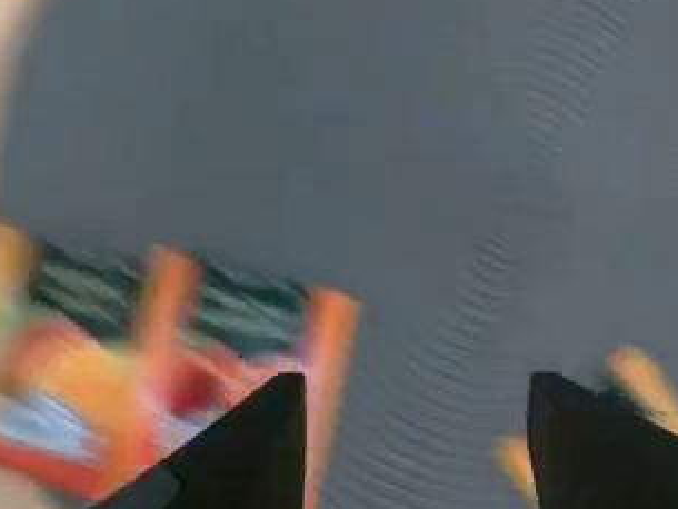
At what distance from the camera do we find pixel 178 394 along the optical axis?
23.2 centimetres

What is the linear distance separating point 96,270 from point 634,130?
0.211m

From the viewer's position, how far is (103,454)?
0.224m

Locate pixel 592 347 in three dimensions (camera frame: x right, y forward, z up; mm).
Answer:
(96, 268, -35)

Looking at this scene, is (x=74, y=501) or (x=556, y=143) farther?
(x=556, y=143)

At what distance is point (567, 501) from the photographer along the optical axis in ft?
0.285

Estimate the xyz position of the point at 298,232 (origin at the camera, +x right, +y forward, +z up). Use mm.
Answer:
(-14, 255, 8)

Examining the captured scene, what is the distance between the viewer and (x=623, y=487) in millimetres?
73

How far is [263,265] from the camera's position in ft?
0.820

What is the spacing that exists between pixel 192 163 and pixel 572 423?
19.2 cm

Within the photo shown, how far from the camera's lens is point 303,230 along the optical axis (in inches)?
10.04

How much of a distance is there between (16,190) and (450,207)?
15.0cm

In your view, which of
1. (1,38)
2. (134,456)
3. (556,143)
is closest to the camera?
(134,456)

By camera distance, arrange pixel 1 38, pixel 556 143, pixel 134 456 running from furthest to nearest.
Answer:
1. pixel 556 143
2. pixel 1 38
3. pixel 134 456

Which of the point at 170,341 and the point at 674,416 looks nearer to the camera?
the point at 170,341

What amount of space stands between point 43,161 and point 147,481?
0.197 m

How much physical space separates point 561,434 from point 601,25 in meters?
0.248

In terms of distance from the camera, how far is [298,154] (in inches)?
10.23

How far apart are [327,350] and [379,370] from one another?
20 mm

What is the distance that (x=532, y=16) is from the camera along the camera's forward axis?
0.944ft

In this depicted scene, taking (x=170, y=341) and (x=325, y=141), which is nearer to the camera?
(x=170, y=341)

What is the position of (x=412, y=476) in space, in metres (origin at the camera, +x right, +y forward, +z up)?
(0.026, 0.246, -0.077)

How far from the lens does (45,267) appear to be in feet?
0.761
